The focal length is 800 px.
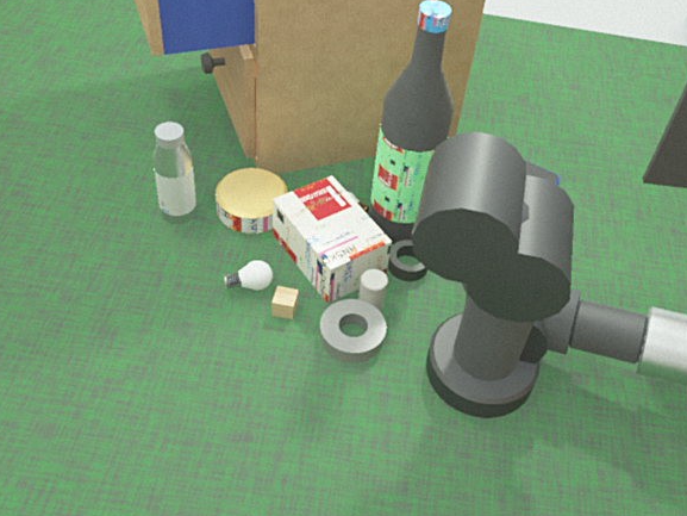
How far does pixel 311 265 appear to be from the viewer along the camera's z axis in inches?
35.44

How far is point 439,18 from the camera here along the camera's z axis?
761mm

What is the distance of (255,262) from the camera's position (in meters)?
0.896

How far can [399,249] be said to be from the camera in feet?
3.098

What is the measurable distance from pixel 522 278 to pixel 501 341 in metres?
0.111

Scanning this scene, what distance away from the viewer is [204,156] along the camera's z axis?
1049 mm

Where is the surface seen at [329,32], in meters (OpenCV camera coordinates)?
(-0.016, -0.254, 0.902)

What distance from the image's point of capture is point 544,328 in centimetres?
79.5

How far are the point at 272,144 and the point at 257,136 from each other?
0.067 feet

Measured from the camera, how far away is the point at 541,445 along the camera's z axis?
0.803 metres

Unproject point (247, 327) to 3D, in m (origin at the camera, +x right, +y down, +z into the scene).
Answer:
(-0.104, 0.075, 0.876)

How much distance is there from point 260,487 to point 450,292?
317 mm

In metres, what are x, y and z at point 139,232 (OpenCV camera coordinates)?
(-0.239, -0.029, 0.955)

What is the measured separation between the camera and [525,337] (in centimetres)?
76.9

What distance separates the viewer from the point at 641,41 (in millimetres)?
1314
